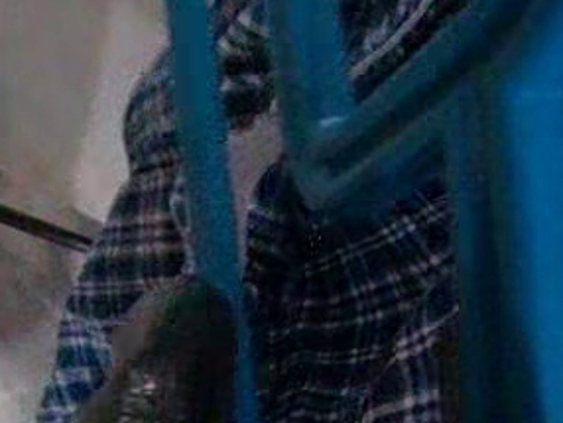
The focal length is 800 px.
- what is distance of the spot at (343,317) to the camera
- around 20.7 cm
- Does the camera see the spot at (430,138) from a shorter distance than the spot at (18,221)? Write 1 for yes and 0 for no.
- 1
- Given the spot at (534,422) and the spot at (107,36), return the one farther from the camera.
- the spot at (107,36)
- what is distance of the spot at (546,260) to the camera
- around 6.3 cm
- Is the spot at (477,235) less than 2.8 cm out from the lens? Write 1 for yes and 0 for no.
- 0
- Measure the straight-line distance from the spot at (107,36) to the spot at (430,138).
- around 96.2 cm
- Q: distance between the spot at (343,317) and the spot at (18,221)?
- around 68.6 cm
